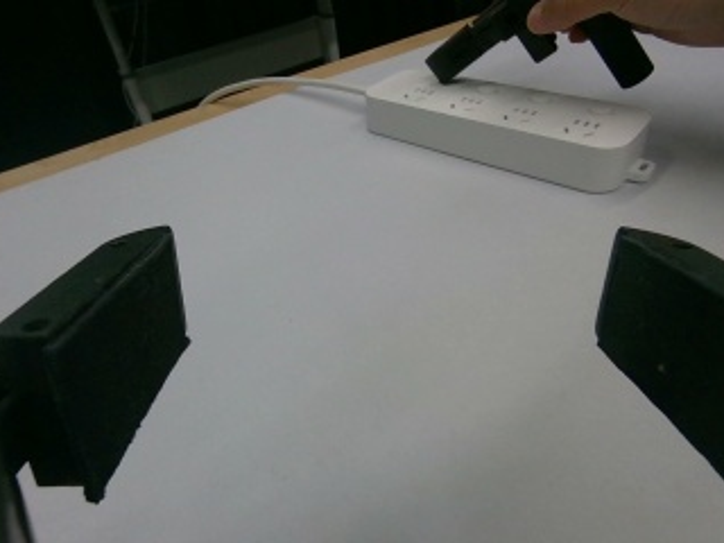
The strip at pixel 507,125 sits 32.6 cm from the camera.
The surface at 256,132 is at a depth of 43.8 cm.
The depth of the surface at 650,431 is 18.7 cm.
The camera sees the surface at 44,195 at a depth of 38.9 cm.
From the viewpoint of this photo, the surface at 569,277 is 25.6 cm away.
